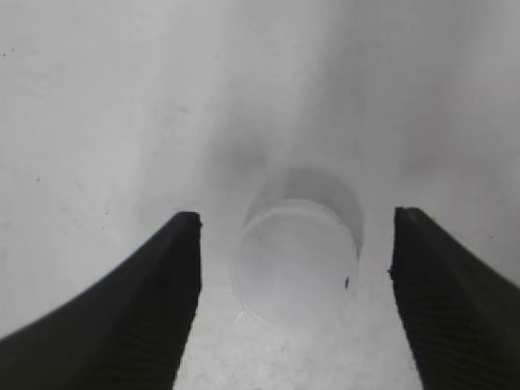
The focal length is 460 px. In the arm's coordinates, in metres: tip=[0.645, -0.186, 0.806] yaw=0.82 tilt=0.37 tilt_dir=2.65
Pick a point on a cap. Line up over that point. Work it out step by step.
Cap: pixel (298, 259)
Going straight down, the gripper lands at: (302, 228)
Error right in the image ≈ -0.001 m
Error up in the image ≈ -0.009 m
Image right, in the arm's axes = (cos(yaw), sin(yaw)) = (cos(0.82), sin(0.82)) = (0.682, 0.731)
Image up, in the arm's axes = (-sin(yaw), cos(yaw)) = (-0.731, 0.682)
Move = error right * image right + error up * image up = -0.001 * (0.682, 0.731) + (-0.009) * (-0.731, 0.682) = (0.006, -0.007) m
Goal = tip + move = (0.645, -0.186) + (0.006, -0.007) = (0.651, -0.193) m
Length of the move = sqrt(0.006^2 + (-0.007)^2) = 0.009 m
Lined up before moving (within 0.02 m)? 0.009 < 0.02, so yes
